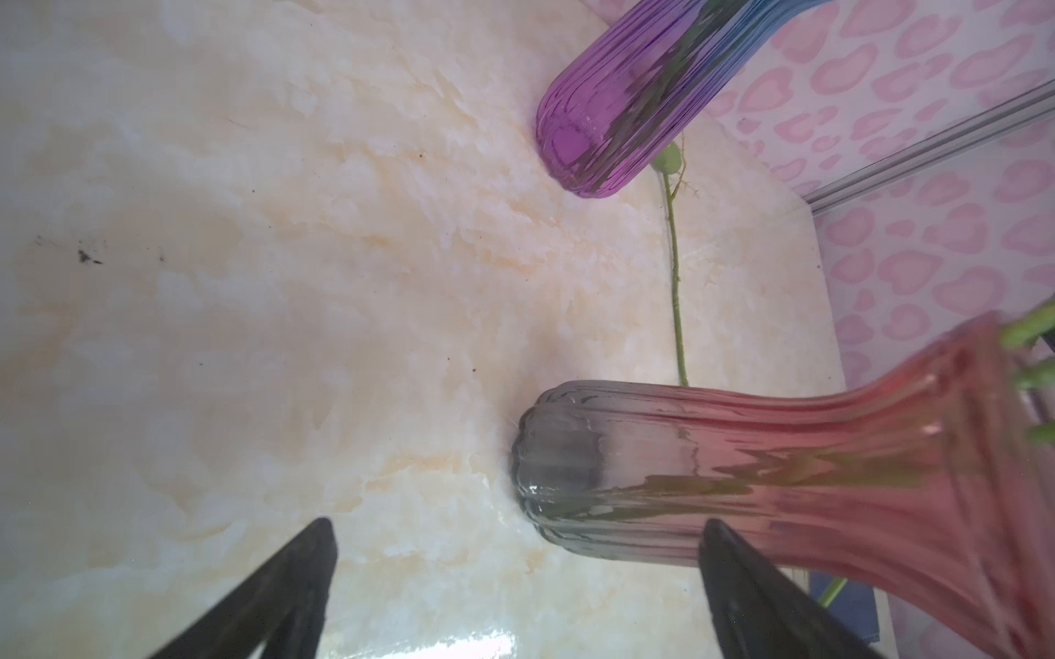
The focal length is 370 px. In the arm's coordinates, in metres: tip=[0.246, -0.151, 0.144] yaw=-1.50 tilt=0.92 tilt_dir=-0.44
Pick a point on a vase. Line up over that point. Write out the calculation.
Vase: pixel (888, 484)
Where the gripper would land: (373, 496)
Gap right in the image ~ 0.091 m
Gap up in the image ~ 0.013 m
Image right, in the arm's axes = (cos(yaw), sin(yaw)) = (cos(-1.50), sin(-1.50)) = (0.071, -0.997)
Image up, in the arm's axes = (-sin(yaw), cos(yaw)) = (0.997, 0.071)
Move = gap right * image right + gap up * image up = 0.091 * (0.071, -0.997) + 0.013 * (0.997, 0.071) = (0.019, -0.090) m
Goal = tip + move = (0.246, -0.151) + (0.019, -0.090) = (0.265, -0.241) m
Length of the move = sqrt(0.019**2 + (-0.090)**2) = 0.092 m
Lined up already (within 0.02 m)? 0.092 >= 0.02, so no
